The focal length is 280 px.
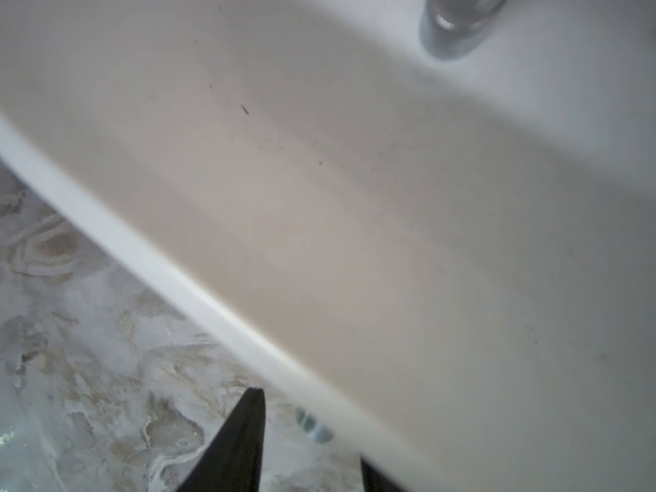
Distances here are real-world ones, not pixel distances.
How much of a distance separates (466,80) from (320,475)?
0.488 ft

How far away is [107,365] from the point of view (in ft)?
0.443

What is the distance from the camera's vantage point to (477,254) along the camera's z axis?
0.086 m

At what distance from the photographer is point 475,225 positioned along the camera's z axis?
8.5 centimetres

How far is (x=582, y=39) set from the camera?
2.80 inches

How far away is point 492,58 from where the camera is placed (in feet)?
0.247

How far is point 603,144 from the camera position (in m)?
0.075

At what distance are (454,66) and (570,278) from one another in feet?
0.212

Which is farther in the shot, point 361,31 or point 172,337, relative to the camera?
point 172,337

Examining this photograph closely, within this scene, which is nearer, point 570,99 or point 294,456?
point 570,99

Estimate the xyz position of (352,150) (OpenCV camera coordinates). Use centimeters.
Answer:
(0.7, -2.8, 8.7)

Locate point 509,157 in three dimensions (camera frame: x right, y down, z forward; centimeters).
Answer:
(5.0, -2.3, 8.0)

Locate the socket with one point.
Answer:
(314, 426)

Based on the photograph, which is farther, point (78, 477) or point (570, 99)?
point (78, 477)

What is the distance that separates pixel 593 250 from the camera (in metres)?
0.081

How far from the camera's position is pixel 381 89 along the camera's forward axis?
82 millimetres
